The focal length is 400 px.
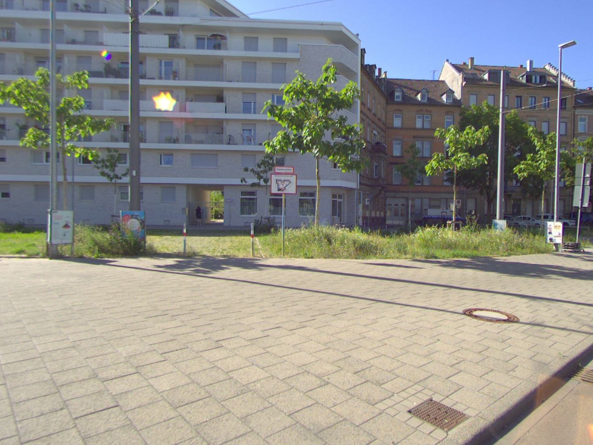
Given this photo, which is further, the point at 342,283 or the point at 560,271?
the point at 560,271

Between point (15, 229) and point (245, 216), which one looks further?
point (245, 216)

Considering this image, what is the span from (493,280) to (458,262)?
108 inches

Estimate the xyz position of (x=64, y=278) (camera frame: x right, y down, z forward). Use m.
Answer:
(-4.35, 1.02, 7.76)

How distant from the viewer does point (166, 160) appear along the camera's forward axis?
3755 cm

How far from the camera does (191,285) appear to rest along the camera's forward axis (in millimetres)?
7206

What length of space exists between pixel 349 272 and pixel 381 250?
14.6ft

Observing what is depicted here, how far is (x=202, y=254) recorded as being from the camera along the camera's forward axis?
1172cm

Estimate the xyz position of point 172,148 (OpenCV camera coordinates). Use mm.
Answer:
(-11288, -6510, 37069)

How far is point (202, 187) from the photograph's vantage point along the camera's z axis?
44.0 metres

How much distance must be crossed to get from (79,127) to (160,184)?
2471 cm

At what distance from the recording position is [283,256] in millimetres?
11484

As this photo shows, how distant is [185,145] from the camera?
36474 mm

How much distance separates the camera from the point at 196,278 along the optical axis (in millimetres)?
7983

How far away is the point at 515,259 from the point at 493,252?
5.60 feet

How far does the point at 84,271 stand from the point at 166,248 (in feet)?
15.4

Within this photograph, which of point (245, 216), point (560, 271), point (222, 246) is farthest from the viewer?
point (245, 216)

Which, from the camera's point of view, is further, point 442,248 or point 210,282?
point 442,248

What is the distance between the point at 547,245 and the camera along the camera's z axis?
16.7 metres

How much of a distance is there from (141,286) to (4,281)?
2.57 metres

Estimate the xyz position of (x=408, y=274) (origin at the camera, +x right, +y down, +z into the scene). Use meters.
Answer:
(2.52, 1.13, 8.82)

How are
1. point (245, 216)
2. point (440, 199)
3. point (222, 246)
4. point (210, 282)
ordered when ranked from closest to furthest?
point (210, 282) < point (222, 246) < point (245, 216) < point (440, 199)

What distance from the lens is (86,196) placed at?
37.9 metres
